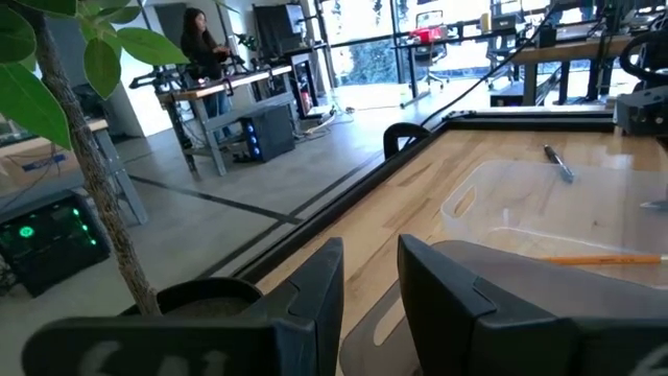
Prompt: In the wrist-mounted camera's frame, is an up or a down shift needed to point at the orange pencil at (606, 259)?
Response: That's a move down.

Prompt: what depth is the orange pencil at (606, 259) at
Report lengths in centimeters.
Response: The camera is 32.0cm from the orange pencil at (606, 259).

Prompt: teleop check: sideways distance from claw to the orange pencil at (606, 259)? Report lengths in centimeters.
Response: About 24.7cm to the right, I think.

